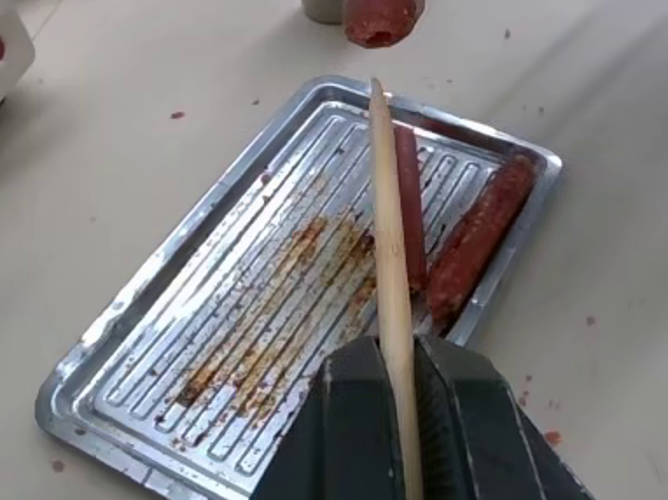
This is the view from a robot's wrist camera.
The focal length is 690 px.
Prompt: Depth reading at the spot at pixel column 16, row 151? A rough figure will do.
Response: About 37 centimetres.

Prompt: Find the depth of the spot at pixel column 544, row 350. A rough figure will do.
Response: About 25 centimetres.

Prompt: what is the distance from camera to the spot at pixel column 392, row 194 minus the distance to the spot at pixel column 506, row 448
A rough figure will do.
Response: That's about 7 centimetres.

